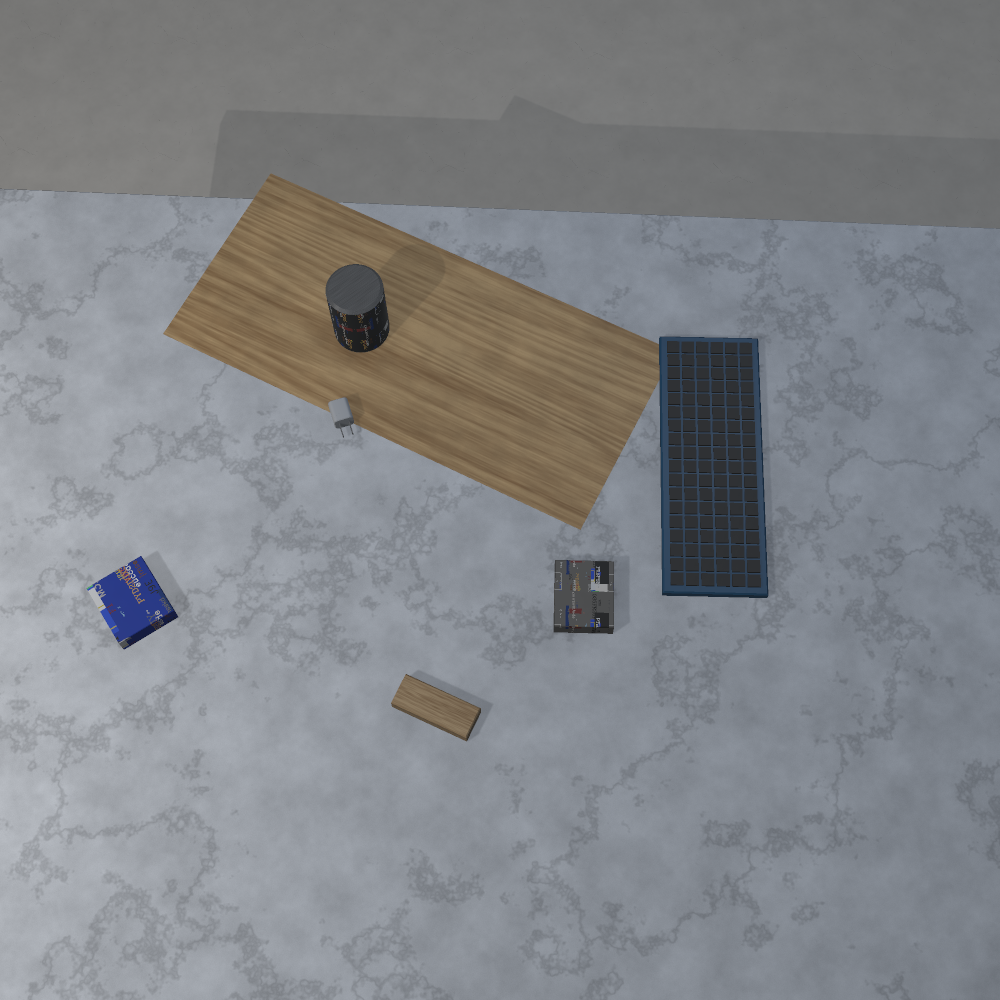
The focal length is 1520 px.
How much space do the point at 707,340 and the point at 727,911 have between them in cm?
73.1

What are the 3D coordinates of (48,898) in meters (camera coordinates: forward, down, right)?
(1.752, 0.460, -0.521)

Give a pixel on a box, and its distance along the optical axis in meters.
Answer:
[132,602], 1.858 meters

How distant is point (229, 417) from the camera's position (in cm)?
198.3

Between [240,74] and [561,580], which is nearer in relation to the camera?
[561,580]

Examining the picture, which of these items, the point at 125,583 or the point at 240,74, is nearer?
the point at 125,583

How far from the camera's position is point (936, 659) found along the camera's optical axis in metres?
1.85

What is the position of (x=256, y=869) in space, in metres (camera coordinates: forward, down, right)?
(1.763, 0.429, -0.283)

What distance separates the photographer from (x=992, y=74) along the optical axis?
2947mm

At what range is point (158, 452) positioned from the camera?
1965 mm

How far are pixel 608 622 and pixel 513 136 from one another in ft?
4.46

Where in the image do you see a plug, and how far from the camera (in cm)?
(341, 413), 195.6 cm

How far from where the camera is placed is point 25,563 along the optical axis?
1909mm

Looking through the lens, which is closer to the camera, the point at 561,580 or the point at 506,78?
the point at 561,580

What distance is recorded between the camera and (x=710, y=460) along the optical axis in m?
1.94

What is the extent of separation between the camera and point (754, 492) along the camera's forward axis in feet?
6.29

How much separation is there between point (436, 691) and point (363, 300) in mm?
502

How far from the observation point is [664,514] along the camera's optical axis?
1.91 metres

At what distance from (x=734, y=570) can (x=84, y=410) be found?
86.6 centimetres
